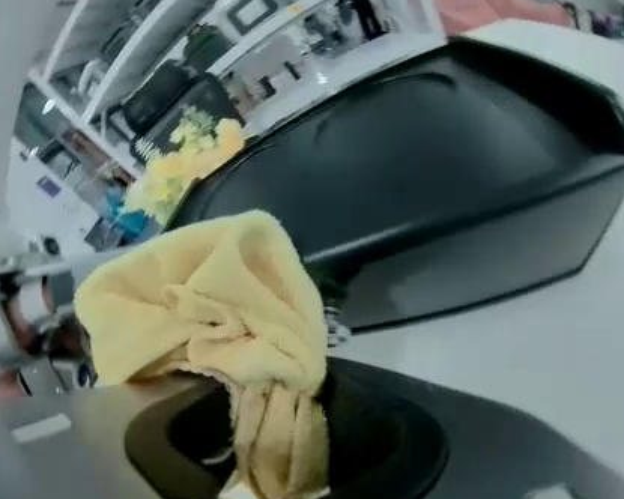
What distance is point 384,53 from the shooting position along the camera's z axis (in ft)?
3.188

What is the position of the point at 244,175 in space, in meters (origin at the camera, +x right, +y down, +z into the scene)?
(-0.051, -0.056, 0.160)

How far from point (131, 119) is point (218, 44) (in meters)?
0.650

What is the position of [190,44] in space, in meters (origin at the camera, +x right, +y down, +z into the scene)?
(-0.669, -1.175, 0.896)

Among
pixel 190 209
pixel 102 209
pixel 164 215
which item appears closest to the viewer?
pixel 190 209

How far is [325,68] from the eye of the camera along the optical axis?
50.14 inches

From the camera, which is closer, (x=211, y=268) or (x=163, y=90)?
(x=211, y=268)

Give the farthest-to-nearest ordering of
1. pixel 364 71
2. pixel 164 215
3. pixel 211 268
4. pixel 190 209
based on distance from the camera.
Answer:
pixel 364 71 → pixel 164 215 → pixel 190 209 → pixel 211 268

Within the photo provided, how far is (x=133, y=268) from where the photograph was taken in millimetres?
80

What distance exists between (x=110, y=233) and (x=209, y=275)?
15.884ft

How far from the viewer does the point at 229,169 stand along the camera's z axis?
0.566ft

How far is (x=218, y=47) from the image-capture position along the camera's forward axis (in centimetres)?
91.6

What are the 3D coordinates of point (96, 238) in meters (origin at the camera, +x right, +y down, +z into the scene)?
(-3.780, -0.180, 2.990)

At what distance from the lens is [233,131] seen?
32.9cm

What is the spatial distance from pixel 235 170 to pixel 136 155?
3.410ft

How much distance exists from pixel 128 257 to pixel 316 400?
0.348 ft

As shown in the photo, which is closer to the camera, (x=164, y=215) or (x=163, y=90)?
(x=164, y=215)

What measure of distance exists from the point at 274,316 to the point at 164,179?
1.000 ft

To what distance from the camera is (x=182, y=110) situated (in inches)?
31.94

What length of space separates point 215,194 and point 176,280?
0.104 metres

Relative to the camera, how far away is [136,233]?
3375 mm

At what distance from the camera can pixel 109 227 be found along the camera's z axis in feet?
10.664

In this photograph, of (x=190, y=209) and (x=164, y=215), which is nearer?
(x=190, y=209)
